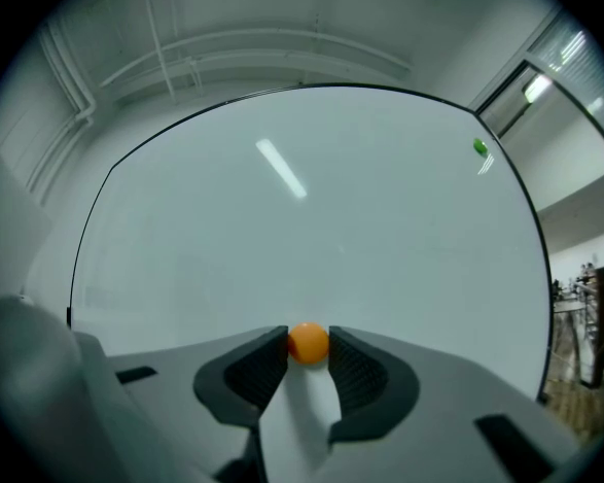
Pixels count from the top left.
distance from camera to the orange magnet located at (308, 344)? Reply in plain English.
The camera sees the orange magnet located at (308, 344) at a depth of 10.0 cm.

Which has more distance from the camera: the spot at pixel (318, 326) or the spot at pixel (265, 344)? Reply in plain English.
As for the spot at pixel (265, 344) and the spot at pixel (318, 326), the farther away is the spot at pixel (318, 326).

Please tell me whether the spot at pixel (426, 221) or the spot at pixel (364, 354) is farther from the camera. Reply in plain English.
Given the spot at pixel (426, 221) and the spot at pixel (364, 354), the farther one from the lens is the spot at pixel (426, 221).

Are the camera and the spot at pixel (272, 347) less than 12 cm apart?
yes

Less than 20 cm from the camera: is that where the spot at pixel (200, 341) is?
yes

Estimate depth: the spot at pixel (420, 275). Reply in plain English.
The scene depth at the spot at pixel (420, 275) is 9.9 cm.

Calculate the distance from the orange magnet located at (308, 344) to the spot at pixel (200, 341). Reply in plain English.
Straight-line distance, the orange magnet located at (308, 344) to the spot at pixel (200, 341): 9.2 cm.

